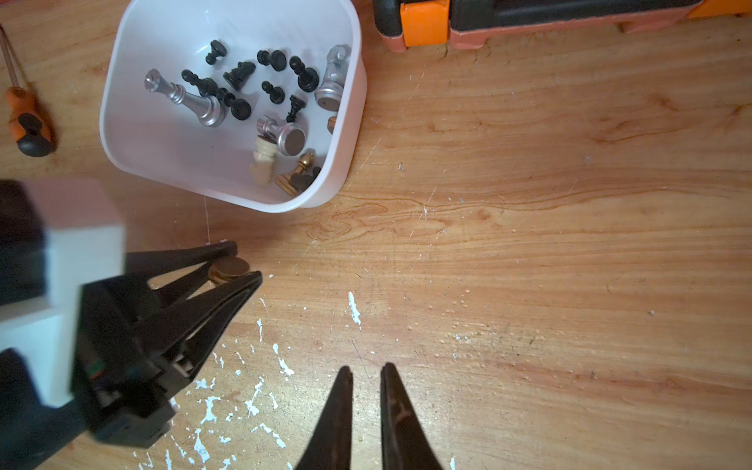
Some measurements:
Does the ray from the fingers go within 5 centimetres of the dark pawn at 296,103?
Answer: No.
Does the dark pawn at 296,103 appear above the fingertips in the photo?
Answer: Yes.
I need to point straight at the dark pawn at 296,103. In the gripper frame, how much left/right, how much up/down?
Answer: 7.0 centimetres left, 7.5 centimetres up.
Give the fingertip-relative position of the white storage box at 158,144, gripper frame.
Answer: 23.4 centimetres left, 3.6 centimetres up, 23.5 centimetres forward.
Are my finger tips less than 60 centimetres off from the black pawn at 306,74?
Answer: Yes.
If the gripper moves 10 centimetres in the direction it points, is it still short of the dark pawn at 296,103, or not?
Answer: Yes.
